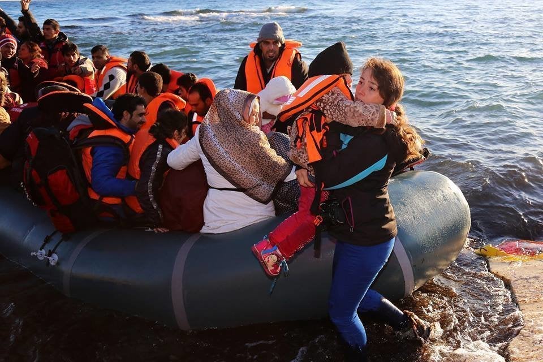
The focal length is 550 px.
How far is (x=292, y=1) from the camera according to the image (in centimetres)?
3231

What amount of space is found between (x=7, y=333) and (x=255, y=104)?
2.40 metres

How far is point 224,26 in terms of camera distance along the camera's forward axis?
21.8 meters

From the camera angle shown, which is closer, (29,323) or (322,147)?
(322,147)

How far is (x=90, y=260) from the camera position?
12.3 feet

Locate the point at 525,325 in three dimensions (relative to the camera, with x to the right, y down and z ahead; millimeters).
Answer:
(1686, 958, 3615)

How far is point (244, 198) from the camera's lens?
344cm

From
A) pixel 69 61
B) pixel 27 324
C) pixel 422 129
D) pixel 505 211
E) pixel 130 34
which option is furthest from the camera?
pixel 130 34

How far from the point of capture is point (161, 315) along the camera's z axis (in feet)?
11.7

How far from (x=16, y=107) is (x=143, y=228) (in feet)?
7.58

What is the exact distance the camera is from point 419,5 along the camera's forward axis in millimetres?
24422

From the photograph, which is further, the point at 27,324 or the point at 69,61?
the point at 69,61

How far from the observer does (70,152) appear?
380cm

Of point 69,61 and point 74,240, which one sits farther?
point 69,61

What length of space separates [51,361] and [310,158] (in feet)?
7.36

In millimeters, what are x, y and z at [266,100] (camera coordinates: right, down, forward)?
(-35, -592, 4004)

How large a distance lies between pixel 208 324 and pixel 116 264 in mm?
741

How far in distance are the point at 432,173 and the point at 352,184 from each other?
1539mm

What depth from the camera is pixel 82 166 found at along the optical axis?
12.8 feet

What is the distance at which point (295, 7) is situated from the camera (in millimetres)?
28266

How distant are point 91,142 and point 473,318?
9.48 feet

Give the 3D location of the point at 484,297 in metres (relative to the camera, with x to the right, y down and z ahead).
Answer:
(1.57, 0.86, 4.03)

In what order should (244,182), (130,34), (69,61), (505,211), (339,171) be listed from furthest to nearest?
(130,34)
(69,61)
(505,211)
(244,182)
(339,171)
